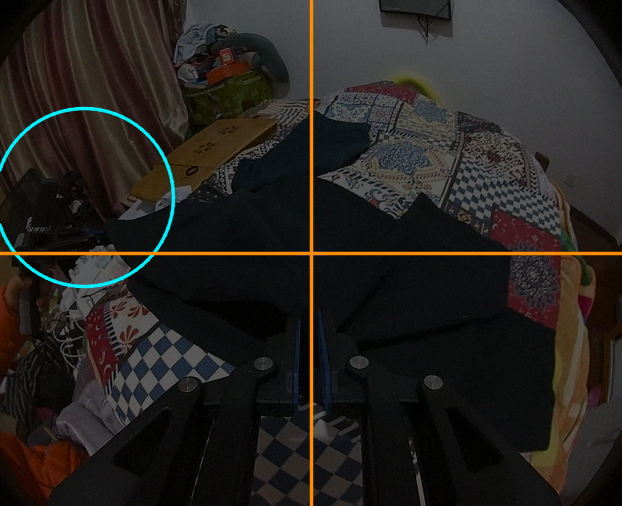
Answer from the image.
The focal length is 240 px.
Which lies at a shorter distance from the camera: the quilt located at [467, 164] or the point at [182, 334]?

the point at [182, 334]

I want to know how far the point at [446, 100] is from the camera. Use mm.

1015 mm

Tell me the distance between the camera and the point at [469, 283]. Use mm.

199 mm

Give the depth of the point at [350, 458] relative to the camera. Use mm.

109 mm

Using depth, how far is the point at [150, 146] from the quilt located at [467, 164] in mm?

1748 mm

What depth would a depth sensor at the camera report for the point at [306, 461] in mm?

107 mm

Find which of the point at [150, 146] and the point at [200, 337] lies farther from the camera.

the point at [150, 146]

